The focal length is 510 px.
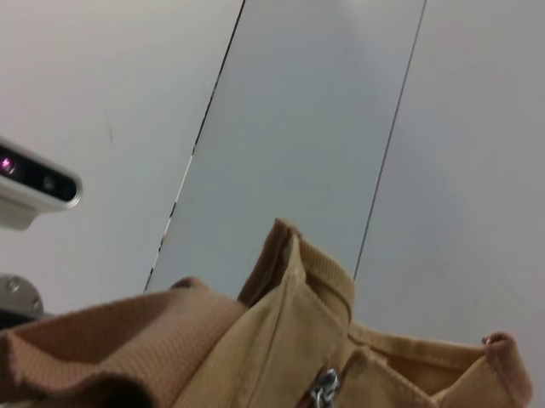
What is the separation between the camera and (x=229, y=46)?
3.220 ft

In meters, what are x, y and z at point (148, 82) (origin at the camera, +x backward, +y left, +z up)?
(-0.875, 0.219, 0.207)

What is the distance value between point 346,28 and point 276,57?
13.2cm

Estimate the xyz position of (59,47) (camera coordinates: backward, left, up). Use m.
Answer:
(-0.768, 0.323, 0.234)

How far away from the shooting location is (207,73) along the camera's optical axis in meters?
0.955

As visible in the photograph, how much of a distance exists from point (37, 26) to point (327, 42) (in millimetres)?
435

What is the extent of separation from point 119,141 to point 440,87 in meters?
0.504

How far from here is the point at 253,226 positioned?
0.801 metres

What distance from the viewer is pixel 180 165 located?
93.3cm

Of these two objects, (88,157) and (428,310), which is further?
(88,157)

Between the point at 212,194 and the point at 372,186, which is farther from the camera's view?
the point at 212,194

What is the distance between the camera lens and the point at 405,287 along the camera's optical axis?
0.644 m

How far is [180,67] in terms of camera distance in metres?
0.914

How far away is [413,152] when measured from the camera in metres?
0.697

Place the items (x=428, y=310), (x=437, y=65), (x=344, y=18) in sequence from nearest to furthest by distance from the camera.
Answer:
1. (x=428, y=310)
2. (x=437, y=65)
3. (x=344, y=18)

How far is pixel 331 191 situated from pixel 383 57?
8.65 inches

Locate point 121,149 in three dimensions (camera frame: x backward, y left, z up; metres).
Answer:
(-0.851, 0.258, 0.092)

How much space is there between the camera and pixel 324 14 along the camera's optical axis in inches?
34.14

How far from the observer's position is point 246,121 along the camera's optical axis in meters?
0.883

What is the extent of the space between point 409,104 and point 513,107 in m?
0.134

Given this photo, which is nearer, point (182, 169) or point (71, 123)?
point (71, 123)

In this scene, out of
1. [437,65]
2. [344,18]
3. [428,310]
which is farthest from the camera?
[344,18]

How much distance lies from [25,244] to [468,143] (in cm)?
63.1
